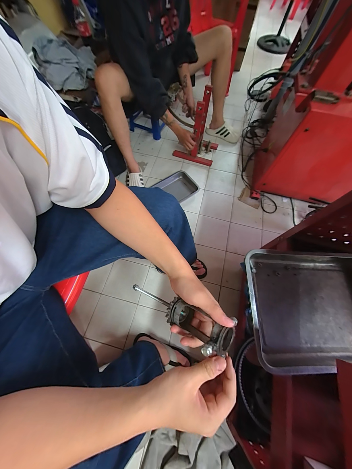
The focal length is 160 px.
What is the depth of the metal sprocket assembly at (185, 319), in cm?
33.0
